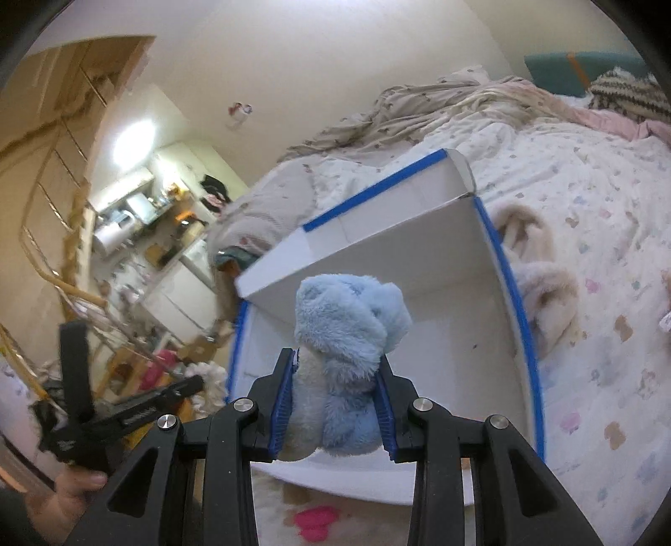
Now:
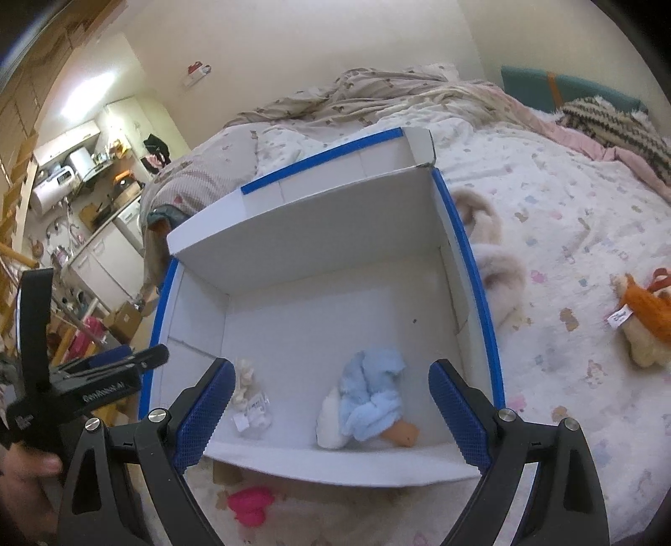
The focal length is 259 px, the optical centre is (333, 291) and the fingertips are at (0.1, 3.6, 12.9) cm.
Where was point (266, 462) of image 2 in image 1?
[330, 485]
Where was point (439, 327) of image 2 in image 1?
[496, 350]
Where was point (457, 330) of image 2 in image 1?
[514, 352]
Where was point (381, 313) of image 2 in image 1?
[442, 341]
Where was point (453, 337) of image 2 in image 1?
[511, 359]
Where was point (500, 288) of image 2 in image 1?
[554, 305]
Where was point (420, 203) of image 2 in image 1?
[467, 232]
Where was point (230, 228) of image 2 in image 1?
[299, 270]
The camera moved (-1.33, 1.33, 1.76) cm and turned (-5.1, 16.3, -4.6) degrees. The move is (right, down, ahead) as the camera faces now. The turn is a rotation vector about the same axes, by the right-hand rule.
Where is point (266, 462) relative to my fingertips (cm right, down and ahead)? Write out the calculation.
Same point in image 1: (330, 485)
Lens distortion: too large to triangulate
Estimated depth ≈ 15.6 cm
Right of the camera ≈ -5.0 cm
Down from the camera ≈ 12.6 cm
Offset = (right, down, depth) − fingertips = (-5.0, 12.6, 15.6) − (0.1, 3.6, 12.9) = (-5.1, 9.0, 2.7) cm
Is that point where the fingertips would close? no
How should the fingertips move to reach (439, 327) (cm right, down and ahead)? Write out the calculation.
Same point in image 1: (496, 350)
Lens distortion: too large to triangulate
Estimated depth ≈ 24.6 cm
Right of the camera ≈ 10.7 cm
Down from the camera ≈ 3.6 cm
Offset = (right, down, depth) − fingertips = (10.7, 3.6, 24.6) − (0.1, 3.6, 12.9) = (10.6, 0.0, 11.7) cm
Is that point where the fingertips would close? no
